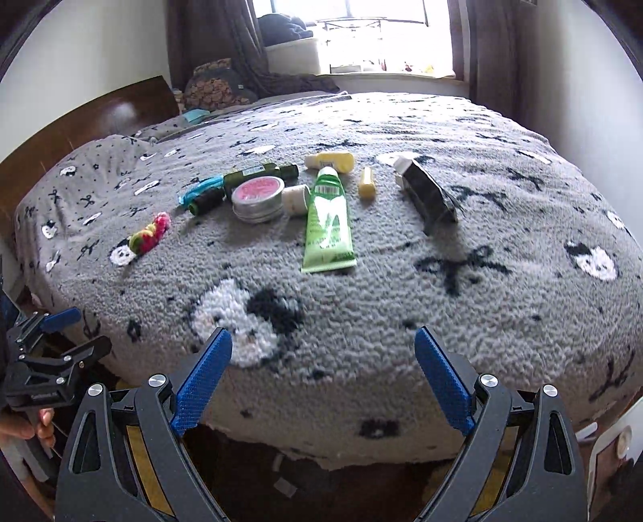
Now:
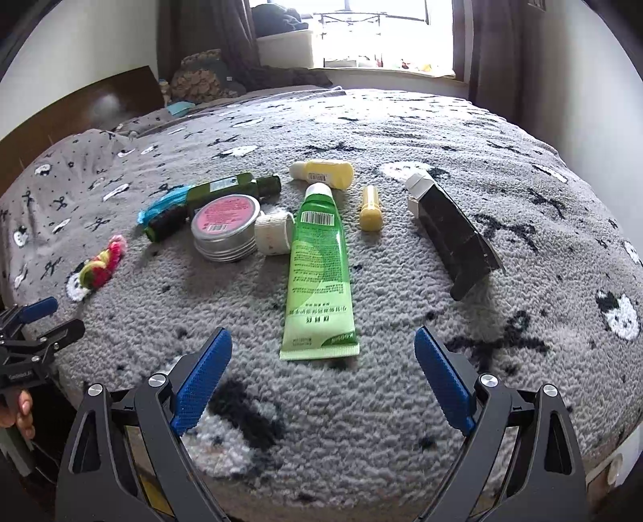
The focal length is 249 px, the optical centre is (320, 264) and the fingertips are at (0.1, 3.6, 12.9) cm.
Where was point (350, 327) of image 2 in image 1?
[350, 248]
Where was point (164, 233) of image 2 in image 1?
[204, 209]
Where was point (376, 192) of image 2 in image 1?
[372, 173]
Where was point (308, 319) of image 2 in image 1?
[320, 246]
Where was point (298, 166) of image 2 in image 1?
[311, 157]
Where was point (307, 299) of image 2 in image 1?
[320, 236]
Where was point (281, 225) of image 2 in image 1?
[300, 192]
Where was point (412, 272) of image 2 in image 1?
[396, 221]
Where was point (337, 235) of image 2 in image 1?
[341, 200]
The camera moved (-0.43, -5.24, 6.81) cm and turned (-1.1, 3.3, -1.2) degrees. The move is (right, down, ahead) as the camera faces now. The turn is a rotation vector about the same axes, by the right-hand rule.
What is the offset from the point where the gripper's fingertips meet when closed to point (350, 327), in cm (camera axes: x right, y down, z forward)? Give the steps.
In image 1: (350, 248)
Lens distortion: small
Corrected for the turn = (350, 248) rotated by (1.1, -3.3, 1.2) degrees = (336, 244)
Parallax in y = 244 − 327 = -83 px
Pixels from centre = 244 − 264 = -20 px
Depth = (focal length × move down − pixels from centre × move ahead) ÷ parallax = (249 × (-5.24) − (-20) × 6.81) ÷ (-83) = (-1304.76 − (-136.2)) ÷ (-83) = -1168.56 ÷ (-83) = 14.1 cm
Right of the camera = (x − centre x) × depth ÷ focal length = (350 − 320) × 14.1 ÷ 249 = 1.7 cm
Down from the camera = (y − centre y) × depth ÷ focal length = (327 − 264) × 14.1 ÷ 249 = 3.6 cm
Offset = (right, down, depth) − fingertips = (1.7, 3.6, 14.1) − (0.1, 3.6, 12.9) = (1.6, 0.0, 1.2) cm
Is that point where the fingertips would close? maybe
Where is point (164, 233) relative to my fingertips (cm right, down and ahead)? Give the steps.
In image 1: (204, 209)
Lens distortion: too large to triangulate
Depth by eye ≈ 22.6 cm
Right of the camera ≈ -16.7 cm
Down from the camera ≈ -3.3 cm
Offset = (right, down, depth) − fingertips = (-16.7, -3.3, 22.6) − (0.1, 3.6, 12.9) = (-16.8, -6.9, 9.7) cm
Is that point where the fingertips would close? no
